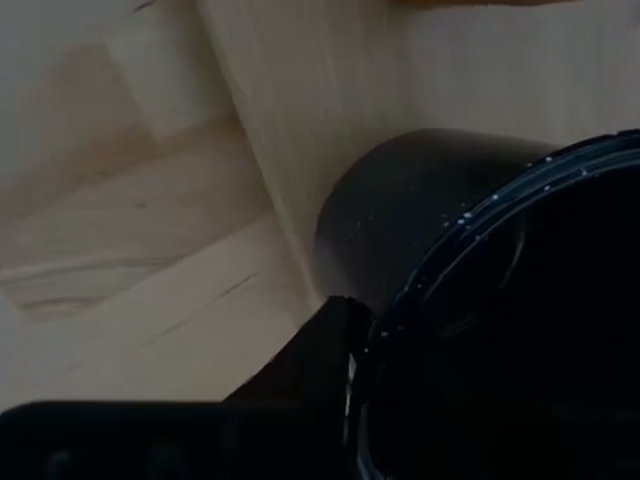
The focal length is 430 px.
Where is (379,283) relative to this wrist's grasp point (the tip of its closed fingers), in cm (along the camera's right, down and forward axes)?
(0.3, -1.0, -1.2)

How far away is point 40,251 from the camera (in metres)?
0.169

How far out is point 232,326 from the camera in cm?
22.0

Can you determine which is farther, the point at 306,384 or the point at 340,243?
the point at 340,243

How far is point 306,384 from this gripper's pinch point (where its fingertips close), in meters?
0.049

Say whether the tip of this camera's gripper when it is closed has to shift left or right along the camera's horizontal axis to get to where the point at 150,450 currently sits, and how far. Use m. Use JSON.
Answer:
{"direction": "left", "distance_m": 0.024}

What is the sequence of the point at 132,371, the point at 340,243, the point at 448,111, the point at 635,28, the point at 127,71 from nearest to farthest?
the point at 340,243
the point at 127,71
the point at 448,111
the point at 132,371
the point at 635,28

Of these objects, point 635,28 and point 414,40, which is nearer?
point 414,40

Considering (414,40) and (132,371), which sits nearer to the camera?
(414,40)

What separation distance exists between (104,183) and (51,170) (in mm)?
19

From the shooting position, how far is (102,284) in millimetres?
184

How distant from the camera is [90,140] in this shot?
164 mm

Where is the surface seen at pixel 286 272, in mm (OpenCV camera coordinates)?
(-17, 17, 222)

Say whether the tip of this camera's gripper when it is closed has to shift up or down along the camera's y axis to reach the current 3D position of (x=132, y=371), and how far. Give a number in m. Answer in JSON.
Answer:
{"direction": "down", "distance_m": 0.043}

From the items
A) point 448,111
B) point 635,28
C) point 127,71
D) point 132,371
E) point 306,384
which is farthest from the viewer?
point 635,28

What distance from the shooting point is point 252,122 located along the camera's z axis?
0.148m

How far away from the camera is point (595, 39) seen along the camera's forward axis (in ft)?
0.668

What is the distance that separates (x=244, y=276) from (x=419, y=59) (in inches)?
4.91

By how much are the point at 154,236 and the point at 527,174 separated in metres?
0.156

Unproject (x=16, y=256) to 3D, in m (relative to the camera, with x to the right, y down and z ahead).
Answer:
(-0.118, 0.007, 0.166)

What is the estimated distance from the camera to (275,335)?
233mm

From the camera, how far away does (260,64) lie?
0.141m

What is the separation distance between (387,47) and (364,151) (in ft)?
0.126

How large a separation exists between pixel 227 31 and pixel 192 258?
0.334 feet

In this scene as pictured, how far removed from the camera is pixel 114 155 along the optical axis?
16.9 centimetres

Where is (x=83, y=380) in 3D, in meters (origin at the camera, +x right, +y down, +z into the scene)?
(-0.109, 0.065, 0.196)

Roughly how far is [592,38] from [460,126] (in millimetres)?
84
